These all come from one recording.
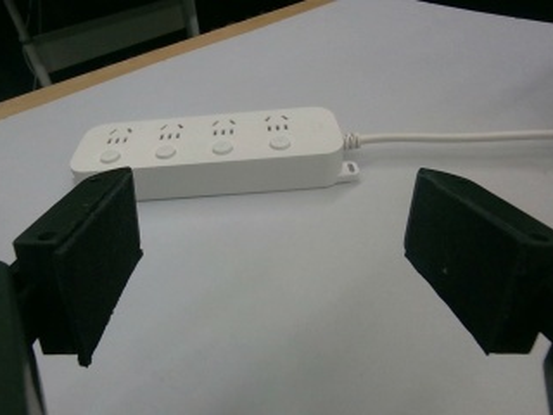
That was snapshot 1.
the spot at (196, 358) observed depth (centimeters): 19
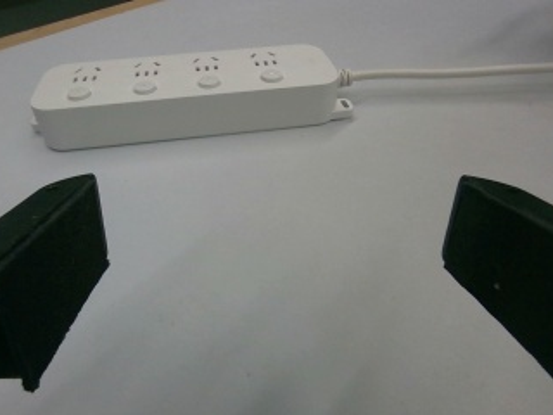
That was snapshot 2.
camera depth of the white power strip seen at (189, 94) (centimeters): 24
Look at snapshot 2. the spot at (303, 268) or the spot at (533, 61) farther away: spot at (533, 61)
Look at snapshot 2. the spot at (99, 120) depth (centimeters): 23
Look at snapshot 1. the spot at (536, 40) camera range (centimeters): 47
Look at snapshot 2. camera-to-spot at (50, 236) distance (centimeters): 7
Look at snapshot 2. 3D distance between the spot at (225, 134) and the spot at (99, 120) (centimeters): 8
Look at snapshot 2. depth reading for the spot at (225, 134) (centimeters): 26
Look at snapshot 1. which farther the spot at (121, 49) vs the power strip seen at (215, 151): spot at (121, 49)
